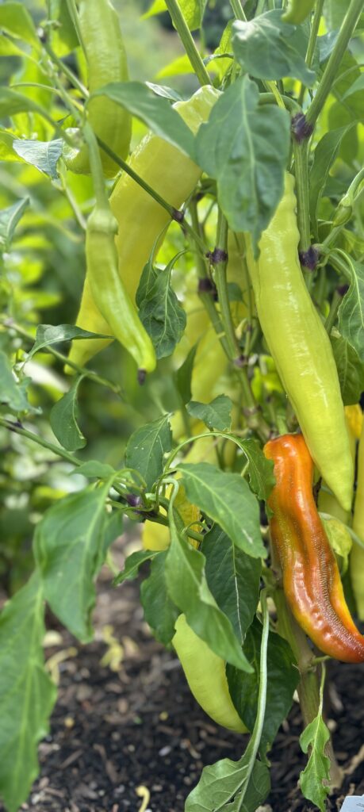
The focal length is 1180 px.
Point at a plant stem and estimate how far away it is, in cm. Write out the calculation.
Position in the image: (305, 674)
Edges: (277, 587), (338, 784)
Size in the image = √((338 − 277)² + (784 − 587)²) = 206 px
Actual size ≈ 10.6 cm
Distance from the camera = focal length × actual size / size in the image = 1180 × 10.6 / 206 = 60.7 cm
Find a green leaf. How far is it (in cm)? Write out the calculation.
Position in the image: (246, 155)
Edges: (241, 77), (256, 244)
Size in the image = √((256 − 241)² + (244 − 77)²) = 168 px
Actual size ≈ 6.7 cm
Distance from the camera = focal length × actual size / size in the image = 1180 × 6.7 / 168 = 47.1 cm
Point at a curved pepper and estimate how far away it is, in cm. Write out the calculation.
Position in the image: (302, 346)
Edges: (288, 173), (343, 509)
Size in the image = √((343 − 288)² + (509 − 173)²) = 340 px
Actual size ≈ 15.9 cm
Distance from the camera = focal length × actual size / size in the image = 1180 × 15.9 / 340 = 55.2 cm
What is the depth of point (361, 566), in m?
0.619
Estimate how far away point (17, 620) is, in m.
0.461
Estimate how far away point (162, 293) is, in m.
0.560
